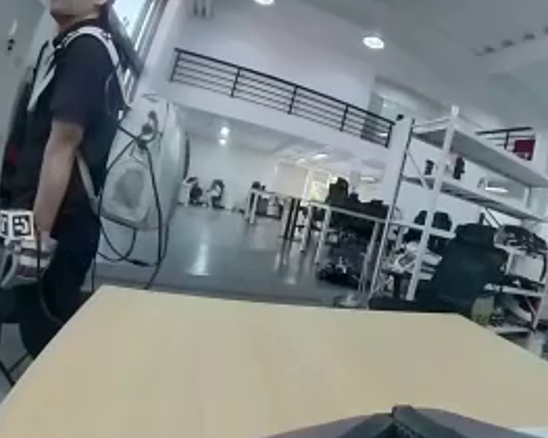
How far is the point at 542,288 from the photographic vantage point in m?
2.391

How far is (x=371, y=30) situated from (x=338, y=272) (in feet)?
6.941

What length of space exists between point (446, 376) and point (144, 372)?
49.3cm

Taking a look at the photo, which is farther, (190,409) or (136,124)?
(136,124)

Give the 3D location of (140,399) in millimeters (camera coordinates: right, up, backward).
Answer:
(-167, -199, -342)

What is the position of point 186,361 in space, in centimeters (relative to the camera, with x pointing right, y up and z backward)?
(-13.5, -19.9, -44.3)

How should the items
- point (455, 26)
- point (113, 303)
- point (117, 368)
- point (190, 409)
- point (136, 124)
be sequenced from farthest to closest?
point (455, 26) → point (136, 124) → point (113, 303) → point (117, 368) → point (190, 409)

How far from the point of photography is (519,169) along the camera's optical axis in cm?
237.0

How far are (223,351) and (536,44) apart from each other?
3.020 metres

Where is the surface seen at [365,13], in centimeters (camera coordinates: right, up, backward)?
(62.1, 167.7, -228.7)

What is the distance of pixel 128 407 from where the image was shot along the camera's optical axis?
1.057 feet

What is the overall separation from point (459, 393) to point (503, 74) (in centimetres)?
325.7

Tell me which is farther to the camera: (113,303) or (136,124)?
(136,124)

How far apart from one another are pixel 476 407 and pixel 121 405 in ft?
1.612

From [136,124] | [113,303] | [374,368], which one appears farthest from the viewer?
[136,124]

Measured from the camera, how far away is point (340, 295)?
2476mm

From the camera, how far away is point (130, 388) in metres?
0.358

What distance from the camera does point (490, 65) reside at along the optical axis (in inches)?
92.89

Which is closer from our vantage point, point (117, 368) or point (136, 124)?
point (117, 368)

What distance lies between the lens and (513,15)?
5.764ft

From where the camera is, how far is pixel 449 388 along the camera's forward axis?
0.418 meters

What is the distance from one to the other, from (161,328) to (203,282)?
188.1 centimetres

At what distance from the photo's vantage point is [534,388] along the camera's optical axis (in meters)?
0.403
